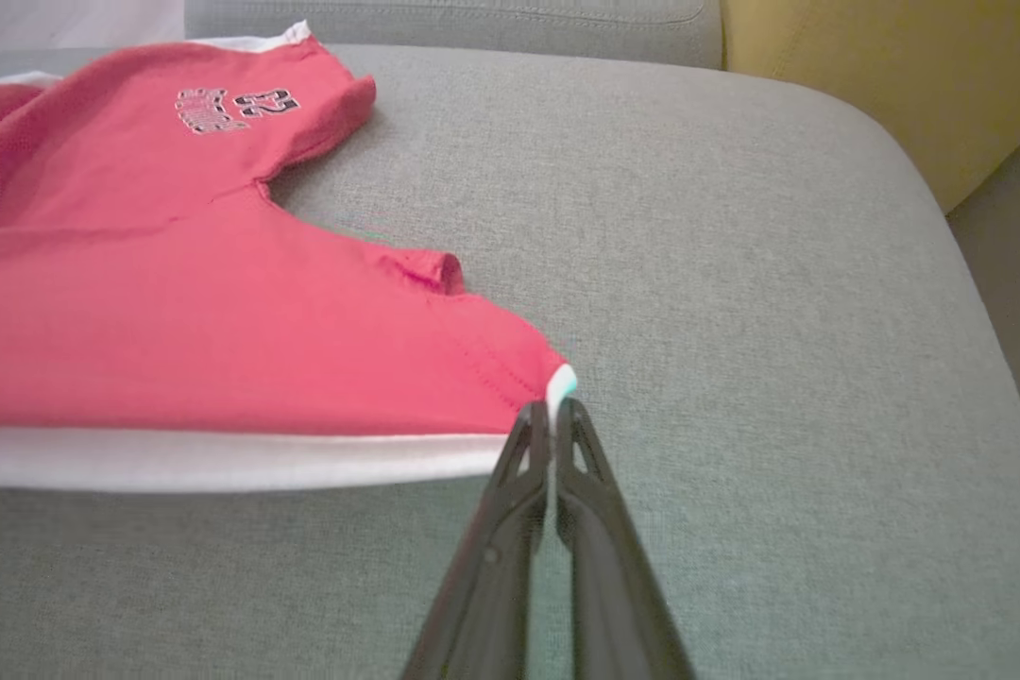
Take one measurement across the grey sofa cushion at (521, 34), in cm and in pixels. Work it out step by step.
True span ≈ 53.5 cm
Edge pixels: (186, 34), (722, 34)
Apparent span = 722 - 186 = 536 px
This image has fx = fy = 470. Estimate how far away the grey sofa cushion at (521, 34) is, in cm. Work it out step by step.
Distance from the camera = focal length * true span / apparent span = 470 * 53.5 / 536 = 46.9 cm
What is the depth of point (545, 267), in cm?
22.9
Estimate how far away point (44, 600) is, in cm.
16.2
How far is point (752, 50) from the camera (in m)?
0.44
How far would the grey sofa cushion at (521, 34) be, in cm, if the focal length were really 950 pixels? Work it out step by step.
Distance from the camera = focal length * true span / apparent span = 950 * 53.5 / 536 = 94.8 cm
